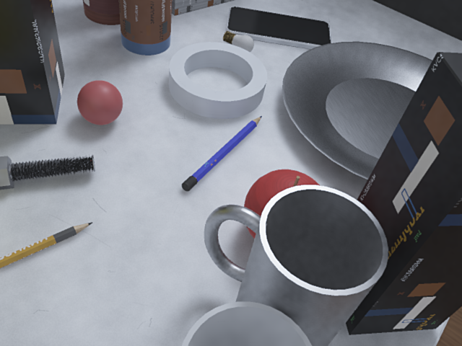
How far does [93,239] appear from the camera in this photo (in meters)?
0.359

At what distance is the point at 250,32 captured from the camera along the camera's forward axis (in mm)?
581

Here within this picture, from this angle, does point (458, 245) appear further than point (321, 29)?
No

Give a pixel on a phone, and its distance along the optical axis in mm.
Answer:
[278, 28], 598 mm

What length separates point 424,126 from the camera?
0.785 feet

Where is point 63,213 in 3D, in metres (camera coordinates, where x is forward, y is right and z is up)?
(0.371, -0.139, -0.034)

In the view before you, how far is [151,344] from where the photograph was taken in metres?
0.310

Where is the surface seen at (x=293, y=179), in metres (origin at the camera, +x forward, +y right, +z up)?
(0.344, 0.048, -0.005)

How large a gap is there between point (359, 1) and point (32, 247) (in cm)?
59.9

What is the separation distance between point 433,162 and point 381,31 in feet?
1.549

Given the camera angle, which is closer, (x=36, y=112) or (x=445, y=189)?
(x=445, y=189)

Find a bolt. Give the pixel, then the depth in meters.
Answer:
(41, 169), 0.379 meters

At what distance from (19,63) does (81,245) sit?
0.165 meters

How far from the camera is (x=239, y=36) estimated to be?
551 millimetres

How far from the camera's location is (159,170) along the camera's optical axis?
41.6 cm

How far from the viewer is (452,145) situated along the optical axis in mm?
217

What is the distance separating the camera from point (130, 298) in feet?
1.084

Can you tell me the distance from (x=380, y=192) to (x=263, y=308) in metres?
0.105

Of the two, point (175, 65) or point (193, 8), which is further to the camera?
point (193, 8)
